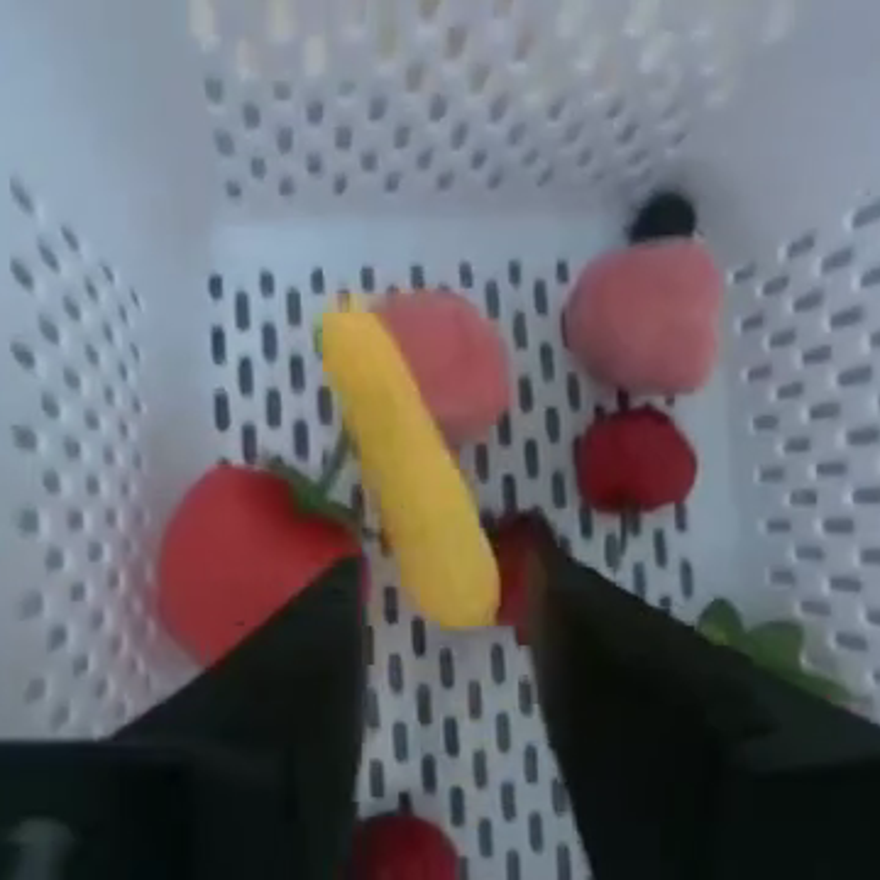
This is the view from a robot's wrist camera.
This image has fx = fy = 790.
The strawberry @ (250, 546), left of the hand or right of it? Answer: Going by the photo, left.
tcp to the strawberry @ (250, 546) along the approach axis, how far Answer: 0.9 inches in the pointing direction.
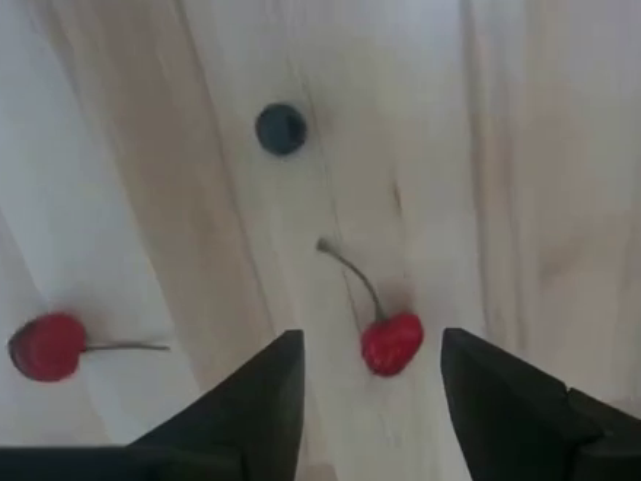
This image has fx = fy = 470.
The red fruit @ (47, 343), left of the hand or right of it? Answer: Going by the photo, left.
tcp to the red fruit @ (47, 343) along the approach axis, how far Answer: 1.7 inches in the pointing direction.
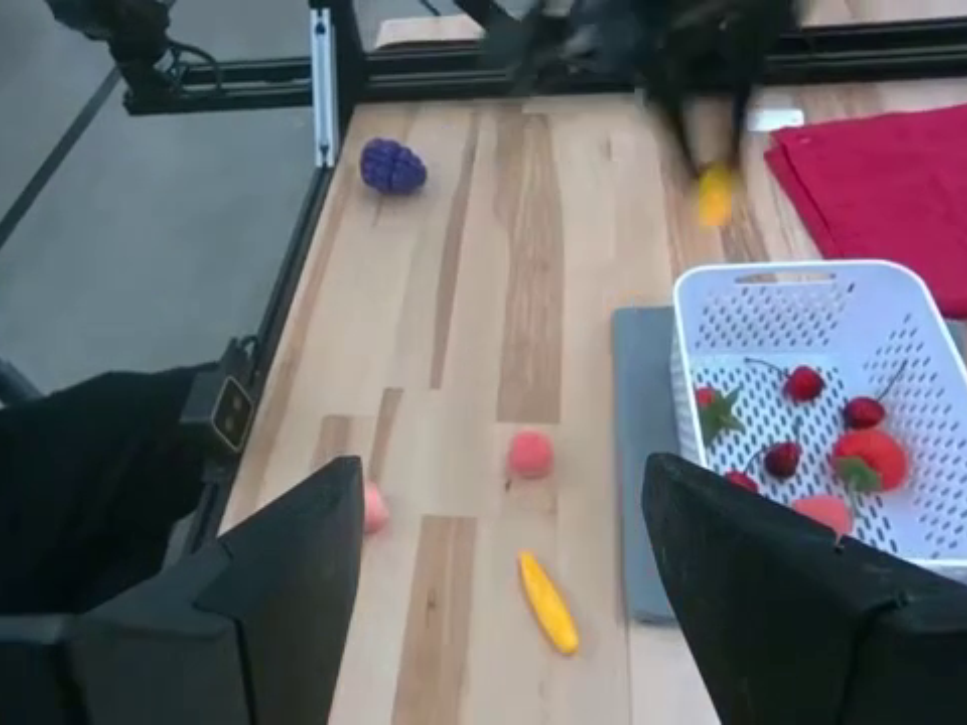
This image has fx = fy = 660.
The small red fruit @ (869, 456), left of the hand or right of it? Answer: Going by the photo, right.
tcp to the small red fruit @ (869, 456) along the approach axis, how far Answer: 9.8 inches in the pointing direction.
